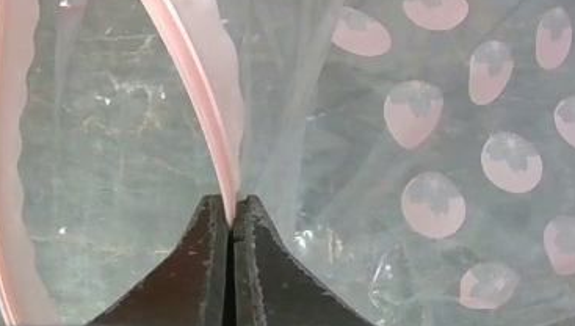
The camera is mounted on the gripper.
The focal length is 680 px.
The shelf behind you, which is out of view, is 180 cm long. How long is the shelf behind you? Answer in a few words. 180 cm
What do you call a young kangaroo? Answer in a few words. A joey
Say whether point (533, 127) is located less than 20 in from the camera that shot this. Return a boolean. true
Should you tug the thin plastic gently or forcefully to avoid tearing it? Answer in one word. Gently
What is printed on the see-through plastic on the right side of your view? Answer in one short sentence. It has a scattered print of pink strawberry-like shapes with pale leafy tops.
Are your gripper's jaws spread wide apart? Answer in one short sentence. No, the tips of the jaws are close together.
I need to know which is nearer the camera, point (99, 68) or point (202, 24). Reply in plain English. Closer: point (202, 24)
